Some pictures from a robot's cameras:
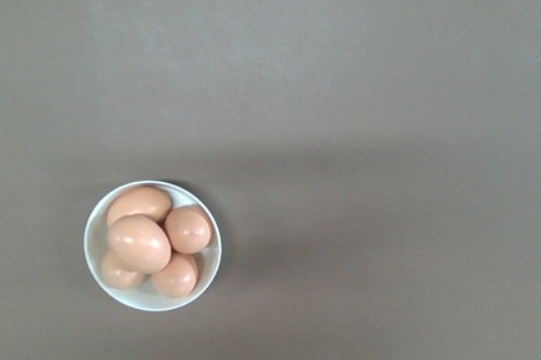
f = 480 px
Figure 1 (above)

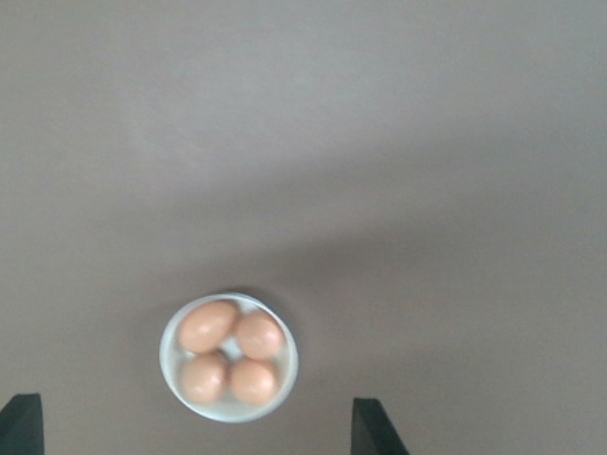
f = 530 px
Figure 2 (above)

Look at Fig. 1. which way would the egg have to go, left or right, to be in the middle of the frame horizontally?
right
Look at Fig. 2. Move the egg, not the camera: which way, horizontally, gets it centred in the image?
right
